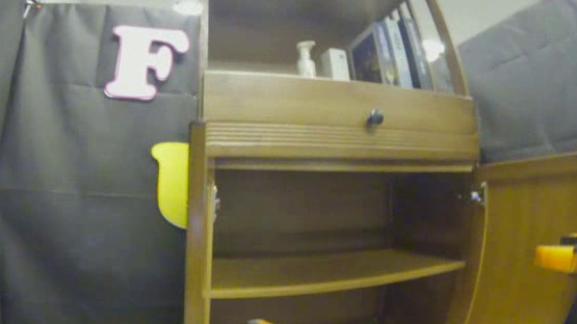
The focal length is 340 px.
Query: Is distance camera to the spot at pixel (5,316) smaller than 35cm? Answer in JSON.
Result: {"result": false}
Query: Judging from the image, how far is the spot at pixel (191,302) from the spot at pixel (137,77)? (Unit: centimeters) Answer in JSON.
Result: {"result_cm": 106.2}
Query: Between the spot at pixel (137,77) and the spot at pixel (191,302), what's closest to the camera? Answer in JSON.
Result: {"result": "spot at pixel (191,302)"}
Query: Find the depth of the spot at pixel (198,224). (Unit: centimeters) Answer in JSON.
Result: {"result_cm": 21.4}
